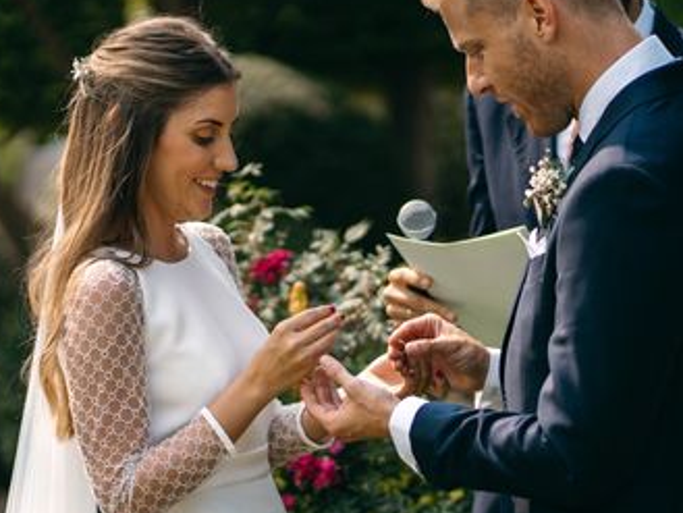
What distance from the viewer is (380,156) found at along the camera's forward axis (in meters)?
12.4

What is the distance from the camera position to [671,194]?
294 cm

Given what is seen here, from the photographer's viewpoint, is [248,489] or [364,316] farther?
[364,316]

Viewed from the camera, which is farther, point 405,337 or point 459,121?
point 459,121

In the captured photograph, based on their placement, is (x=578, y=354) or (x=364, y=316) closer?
(x=578, y=354)

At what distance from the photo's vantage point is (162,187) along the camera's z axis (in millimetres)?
3910

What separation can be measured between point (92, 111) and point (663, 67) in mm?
1286

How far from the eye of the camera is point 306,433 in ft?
13.2

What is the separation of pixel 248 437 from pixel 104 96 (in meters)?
0.73

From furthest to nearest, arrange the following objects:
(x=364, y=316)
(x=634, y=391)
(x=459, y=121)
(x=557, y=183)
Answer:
(x=459, y=121), (x=364, y=316), (x=557, y=183), (x=634, y=391)

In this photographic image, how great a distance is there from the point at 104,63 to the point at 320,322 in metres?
0.72

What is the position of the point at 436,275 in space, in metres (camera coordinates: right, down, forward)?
(0.18, 0.04, 3.73)

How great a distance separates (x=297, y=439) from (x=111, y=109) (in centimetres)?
76

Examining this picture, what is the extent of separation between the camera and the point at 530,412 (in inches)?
124

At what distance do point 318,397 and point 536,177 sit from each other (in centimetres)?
59

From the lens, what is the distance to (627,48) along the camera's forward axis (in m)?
3.11

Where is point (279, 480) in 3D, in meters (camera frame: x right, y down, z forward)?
(-0.16, 0.59, 5.22)

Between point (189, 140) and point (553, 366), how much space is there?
1.15 metres

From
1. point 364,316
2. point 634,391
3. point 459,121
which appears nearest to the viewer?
point 634,391

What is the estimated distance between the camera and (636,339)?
9.53 feet

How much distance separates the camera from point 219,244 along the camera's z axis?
4.27m

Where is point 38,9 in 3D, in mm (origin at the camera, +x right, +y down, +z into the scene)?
(-1699, -1384, 11212)

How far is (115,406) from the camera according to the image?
3691 mm
